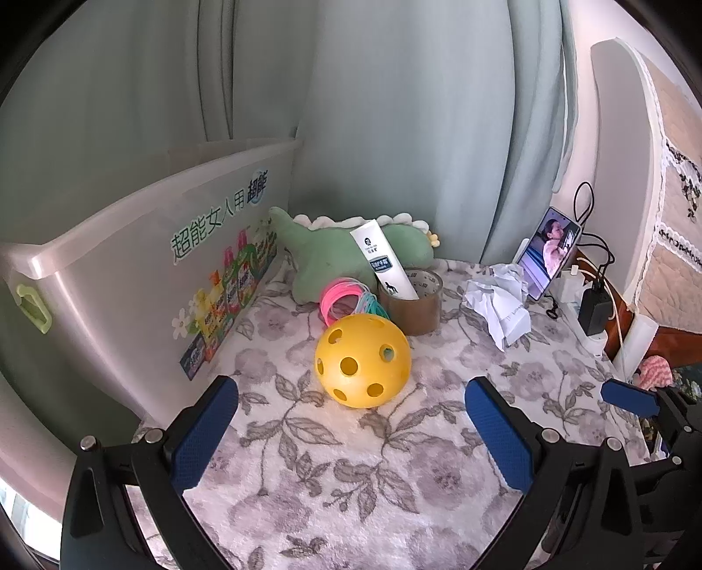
(1) Say which is nearer to the lens: the yellow ball at [362, 355] or the translucent plastic container at [135, 272].
Solution: the translucent plastic container
(2) how wide the yellow ball at [362, 355] is?
Solution: About 8.7 cm.
(3) Distance from the green plush dinosaur at [325, 254] to the translucent plastic container at [135, 272]?
Solution: It's about 26.0 cm.
